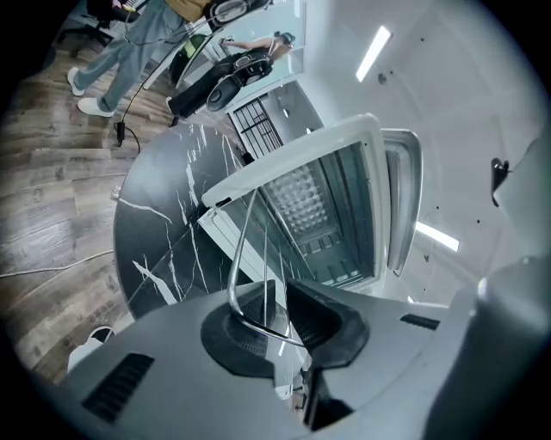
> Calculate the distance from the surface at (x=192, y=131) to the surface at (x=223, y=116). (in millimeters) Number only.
3475
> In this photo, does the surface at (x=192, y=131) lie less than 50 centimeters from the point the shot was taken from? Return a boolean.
True
